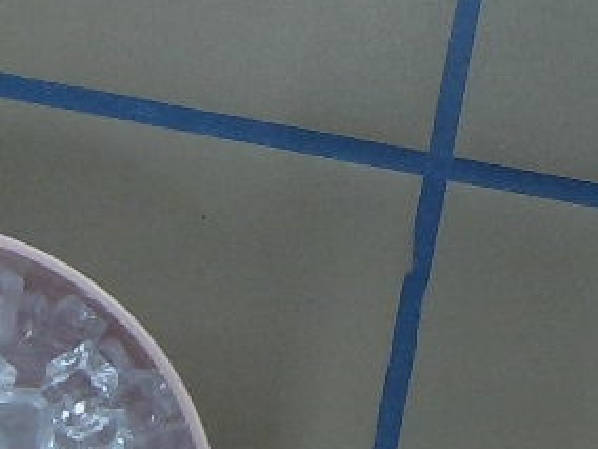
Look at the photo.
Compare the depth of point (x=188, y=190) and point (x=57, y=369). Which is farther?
point (x=188, y=190)
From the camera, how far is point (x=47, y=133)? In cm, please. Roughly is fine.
about 42 cm
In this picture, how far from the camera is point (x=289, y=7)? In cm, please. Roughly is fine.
about 41 cm
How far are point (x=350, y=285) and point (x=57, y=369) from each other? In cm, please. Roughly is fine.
about 12 cm
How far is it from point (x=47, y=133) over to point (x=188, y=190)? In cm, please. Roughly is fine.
about 6 cm
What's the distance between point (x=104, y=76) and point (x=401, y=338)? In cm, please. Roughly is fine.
about 16 cm
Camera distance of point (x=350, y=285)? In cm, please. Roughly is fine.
about 40 cm
